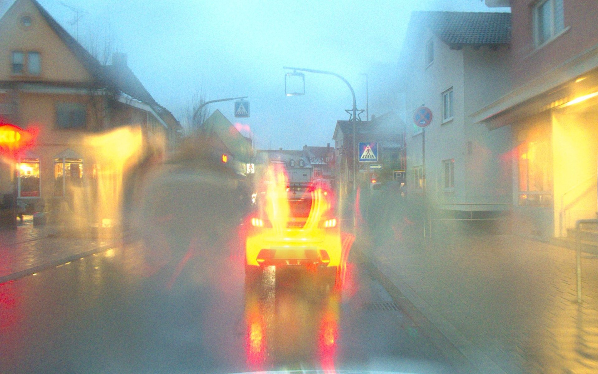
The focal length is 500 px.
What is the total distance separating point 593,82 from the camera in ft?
29.6

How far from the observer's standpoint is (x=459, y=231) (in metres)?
16.8

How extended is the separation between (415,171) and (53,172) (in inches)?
868

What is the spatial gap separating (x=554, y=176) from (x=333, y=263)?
6.43 metres

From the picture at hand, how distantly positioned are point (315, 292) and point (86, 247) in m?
7.84

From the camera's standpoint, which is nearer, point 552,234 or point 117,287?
point 117,287

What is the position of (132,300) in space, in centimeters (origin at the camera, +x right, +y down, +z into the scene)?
(-234, 152, 688)

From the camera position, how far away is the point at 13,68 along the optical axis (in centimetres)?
3120

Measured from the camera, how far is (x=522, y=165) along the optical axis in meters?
14.3

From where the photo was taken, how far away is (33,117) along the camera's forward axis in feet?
102

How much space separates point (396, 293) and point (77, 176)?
93.3 feet

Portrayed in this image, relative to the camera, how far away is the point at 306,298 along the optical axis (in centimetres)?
812

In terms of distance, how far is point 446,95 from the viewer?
70.2ft

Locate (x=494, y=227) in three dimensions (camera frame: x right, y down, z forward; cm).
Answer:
(666, 147, 1753)

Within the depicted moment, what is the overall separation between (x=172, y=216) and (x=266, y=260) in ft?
62.4

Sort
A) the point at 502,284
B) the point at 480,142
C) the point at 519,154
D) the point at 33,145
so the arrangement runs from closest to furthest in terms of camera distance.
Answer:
the point at 502,284 → the point at 519,154 → the point at 480,142 → the point at 33,145

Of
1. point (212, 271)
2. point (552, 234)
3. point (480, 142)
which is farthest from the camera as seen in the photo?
point (480, 142)

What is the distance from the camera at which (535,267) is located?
28.1 feet

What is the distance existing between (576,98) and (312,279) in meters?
6.20

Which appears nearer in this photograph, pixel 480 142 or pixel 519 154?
pixel 519 154

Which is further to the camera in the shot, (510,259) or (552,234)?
(552,234)

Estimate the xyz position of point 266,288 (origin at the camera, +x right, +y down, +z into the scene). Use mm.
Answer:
(-598, 1589, 8013)

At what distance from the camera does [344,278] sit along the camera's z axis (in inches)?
329
